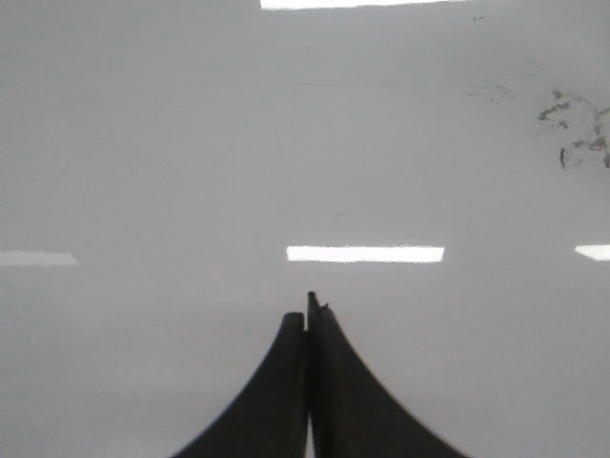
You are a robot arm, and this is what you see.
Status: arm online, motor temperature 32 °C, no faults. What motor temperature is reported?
The motor temperature is 32 °C.

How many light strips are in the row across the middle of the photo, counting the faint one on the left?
There are three light strips in that row.

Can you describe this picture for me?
A dark, pointed gripper is seen in front of a pale, shiny surface with bright strips and some dark smudges on it.

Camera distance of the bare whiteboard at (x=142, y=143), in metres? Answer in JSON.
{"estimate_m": 0.348}

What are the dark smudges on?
The pale, shiny surface

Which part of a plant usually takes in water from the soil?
The roots

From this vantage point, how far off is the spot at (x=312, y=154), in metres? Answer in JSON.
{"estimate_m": 0.340}

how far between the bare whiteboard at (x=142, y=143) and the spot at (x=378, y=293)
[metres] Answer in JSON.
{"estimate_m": 0.203}

